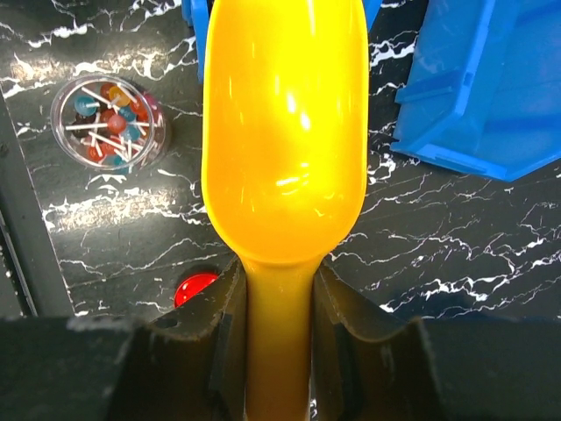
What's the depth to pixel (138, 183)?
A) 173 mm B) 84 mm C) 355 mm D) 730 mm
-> C
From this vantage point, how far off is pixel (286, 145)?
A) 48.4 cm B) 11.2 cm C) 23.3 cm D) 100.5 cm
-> B
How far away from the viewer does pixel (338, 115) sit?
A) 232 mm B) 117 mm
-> B
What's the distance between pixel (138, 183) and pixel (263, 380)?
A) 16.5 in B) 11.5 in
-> B
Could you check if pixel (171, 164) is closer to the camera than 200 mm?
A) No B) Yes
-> A
